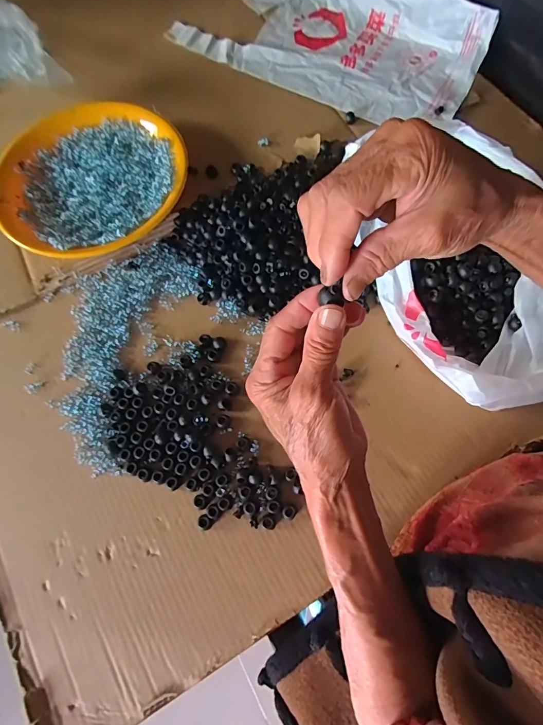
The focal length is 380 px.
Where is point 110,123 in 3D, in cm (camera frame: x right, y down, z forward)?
(-21.6, -32.4, 56.3)

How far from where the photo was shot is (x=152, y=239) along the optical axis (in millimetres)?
520

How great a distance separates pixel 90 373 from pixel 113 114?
1.203 feet

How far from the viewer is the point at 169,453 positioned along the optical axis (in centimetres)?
41.1

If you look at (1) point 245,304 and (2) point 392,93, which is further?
(2) point 392,93

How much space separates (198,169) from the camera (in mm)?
555

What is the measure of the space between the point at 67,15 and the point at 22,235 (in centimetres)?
45.9

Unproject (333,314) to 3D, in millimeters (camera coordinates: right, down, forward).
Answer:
(35, -26, 212)

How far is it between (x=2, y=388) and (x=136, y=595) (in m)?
0.28

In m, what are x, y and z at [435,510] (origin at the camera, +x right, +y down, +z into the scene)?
(0.158, 0.142, 0.348)

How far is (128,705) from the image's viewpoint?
340 mm

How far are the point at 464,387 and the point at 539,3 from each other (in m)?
0.51

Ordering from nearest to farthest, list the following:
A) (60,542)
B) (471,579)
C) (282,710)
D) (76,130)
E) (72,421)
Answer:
(471,579), (282,710), (60,542), (72,421), (76,130)

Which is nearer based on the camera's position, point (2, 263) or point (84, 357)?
point (84, 357)

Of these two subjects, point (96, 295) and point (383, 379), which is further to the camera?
point (96, 295)

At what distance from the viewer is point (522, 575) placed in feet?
0.57

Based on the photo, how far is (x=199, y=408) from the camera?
427mm

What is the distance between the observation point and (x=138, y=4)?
68.9 centimetres

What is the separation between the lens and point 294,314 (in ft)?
0.74

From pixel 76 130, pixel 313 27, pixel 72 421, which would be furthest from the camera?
pixel 313 27

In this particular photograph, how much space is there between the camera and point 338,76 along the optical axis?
59.5 centimetres

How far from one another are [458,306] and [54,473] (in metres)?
0.48

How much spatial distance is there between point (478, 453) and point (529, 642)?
256mm
